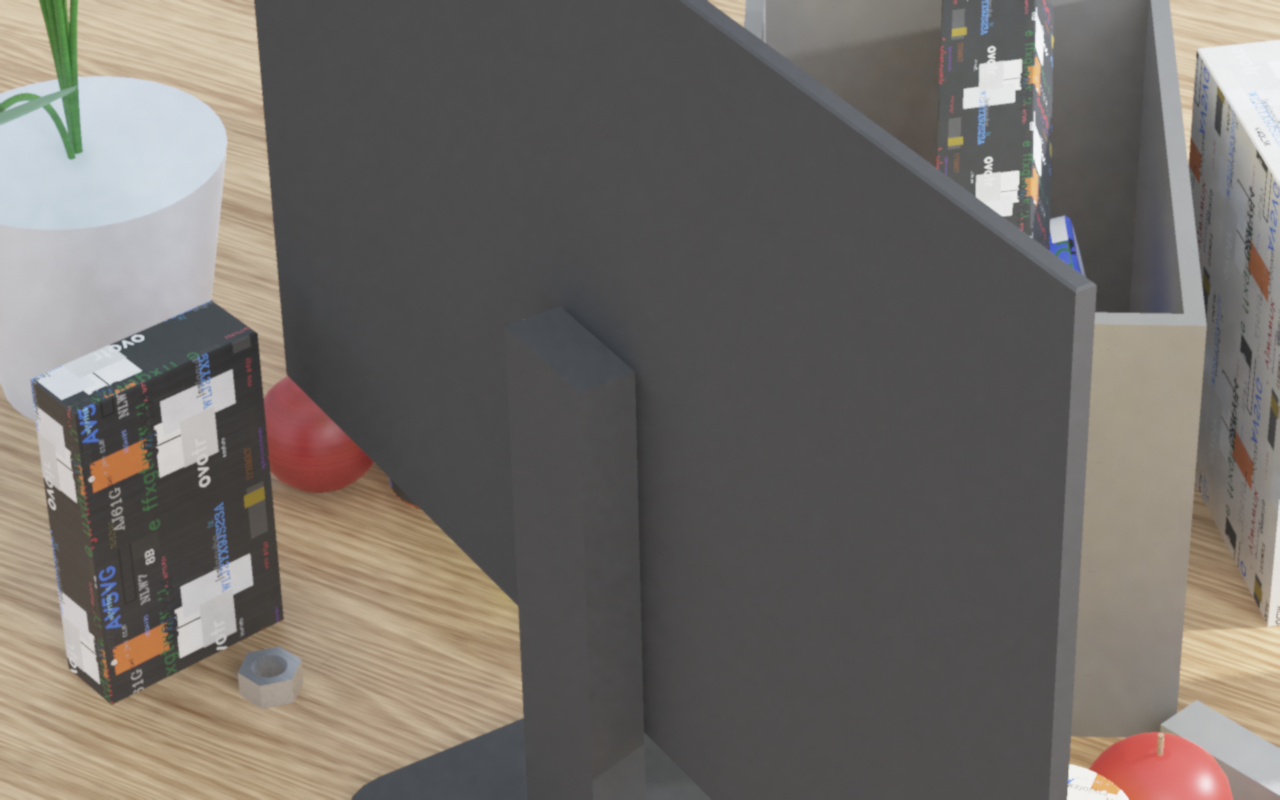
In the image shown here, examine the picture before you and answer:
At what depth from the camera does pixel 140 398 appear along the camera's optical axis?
1.67 metres

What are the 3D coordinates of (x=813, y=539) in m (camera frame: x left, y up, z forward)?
(-0.062, -0.050, 1.376)

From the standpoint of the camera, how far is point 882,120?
187.1 centimetres

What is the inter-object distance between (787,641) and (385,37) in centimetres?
31.6

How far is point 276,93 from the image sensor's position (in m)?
1.68

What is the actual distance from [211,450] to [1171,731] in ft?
1.45

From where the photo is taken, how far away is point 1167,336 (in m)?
1.59

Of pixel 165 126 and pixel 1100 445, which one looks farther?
pixel 165 126

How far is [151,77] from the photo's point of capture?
221.4cm

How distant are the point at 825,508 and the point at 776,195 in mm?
118

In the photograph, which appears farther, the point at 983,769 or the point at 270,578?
the point at 270,578

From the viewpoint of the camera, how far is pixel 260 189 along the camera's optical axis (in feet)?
6.92

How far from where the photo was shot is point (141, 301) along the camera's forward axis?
6.141ft

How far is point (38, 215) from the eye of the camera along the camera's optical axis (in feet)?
6.03

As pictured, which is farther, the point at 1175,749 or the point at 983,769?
the point at 1175,749

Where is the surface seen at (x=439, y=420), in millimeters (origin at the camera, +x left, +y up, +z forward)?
(86, -9, 1638)

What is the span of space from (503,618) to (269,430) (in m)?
0.15
